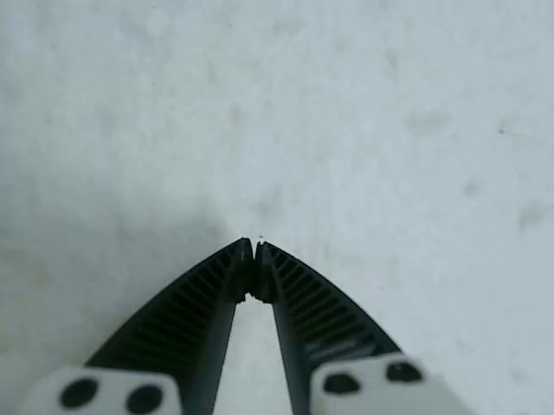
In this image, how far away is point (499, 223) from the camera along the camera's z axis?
20.7cm

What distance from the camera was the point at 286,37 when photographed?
0.564ft

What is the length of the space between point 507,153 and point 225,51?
154 millimetres

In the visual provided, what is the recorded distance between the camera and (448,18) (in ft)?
0.643

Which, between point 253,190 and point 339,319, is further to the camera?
point 253,190

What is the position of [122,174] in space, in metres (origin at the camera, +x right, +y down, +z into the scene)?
(-0.063, -0.013, 0.149)

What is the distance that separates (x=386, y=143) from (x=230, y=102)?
0.249ft

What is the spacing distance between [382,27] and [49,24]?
0.140 metres

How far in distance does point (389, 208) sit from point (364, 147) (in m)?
0.032

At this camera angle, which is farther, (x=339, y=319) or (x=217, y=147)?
(x=217, y=147)

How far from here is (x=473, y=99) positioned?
20.1 centimetres

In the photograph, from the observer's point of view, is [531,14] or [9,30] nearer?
[9,30]

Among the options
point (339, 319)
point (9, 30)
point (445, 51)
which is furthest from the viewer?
point (445, 51)

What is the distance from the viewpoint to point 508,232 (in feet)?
0.684

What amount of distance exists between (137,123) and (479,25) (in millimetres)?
176

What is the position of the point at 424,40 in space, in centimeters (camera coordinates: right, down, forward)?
(6.7, -8.2, 19.2)

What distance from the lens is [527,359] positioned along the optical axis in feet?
0.695

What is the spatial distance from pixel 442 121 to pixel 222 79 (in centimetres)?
11.0

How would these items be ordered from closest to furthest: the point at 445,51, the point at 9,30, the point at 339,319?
the point at 339,319
the point at 9,30
the point at 445,51

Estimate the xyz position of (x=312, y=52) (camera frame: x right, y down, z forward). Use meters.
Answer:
(0.011, -0.070, 0.176)

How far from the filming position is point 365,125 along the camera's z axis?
183mm

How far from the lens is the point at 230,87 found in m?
0.163

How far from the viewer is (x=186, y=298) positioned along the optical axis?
101mm
